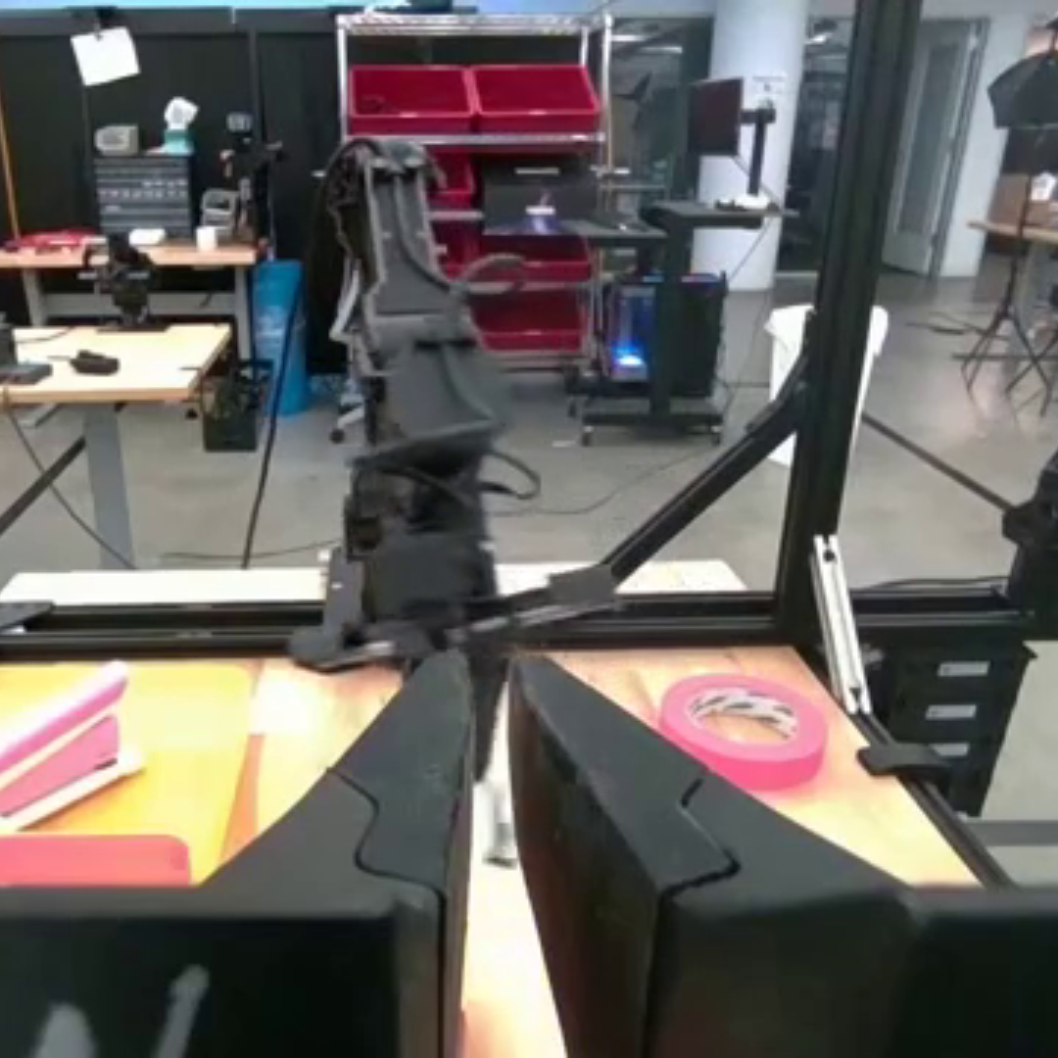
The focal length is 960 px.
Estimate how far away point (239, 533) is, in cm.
311.8
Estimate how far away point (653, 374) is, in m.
3.798
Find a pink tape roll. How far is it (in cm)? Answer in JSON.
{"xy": [762, 765], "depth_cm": 66.4}
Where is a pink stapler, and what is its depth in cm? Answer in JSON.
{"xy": [77, 721], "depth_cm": 64.3}
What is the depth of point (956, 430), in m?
3.966
